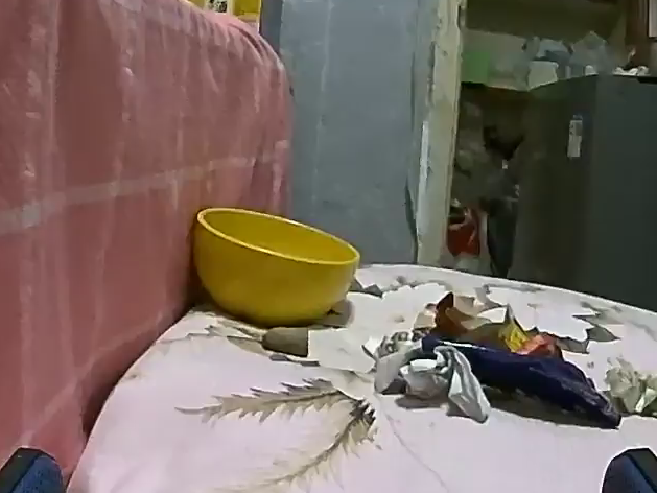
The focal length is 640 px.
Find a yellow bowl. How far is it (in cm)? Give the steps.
Location: (278, 263)
Opposite edges: (193, 246), (346, 295)
Size in pixels = sqrt((346 - 193)^2 + (295 - 246)^2) = 161 px
True size ≈ 12.4 cm
Distance from the camera = focal length * true size / size in pixels = 640 * 12.4 / 161 = 49.3 cm
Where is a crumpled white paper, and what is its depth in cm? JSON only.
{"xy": [441, 377], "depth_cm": 33.4}
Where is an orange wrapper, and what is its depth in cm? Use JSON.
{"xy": [492, 333], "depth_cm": 37.8}
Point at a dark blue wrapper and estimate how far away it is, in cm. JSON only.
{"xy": [540, 382], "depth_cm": 34.3}
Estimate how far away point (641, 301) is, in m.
1.287
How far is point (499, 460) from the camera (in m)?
0.294
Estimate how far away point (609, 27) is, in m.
2.036
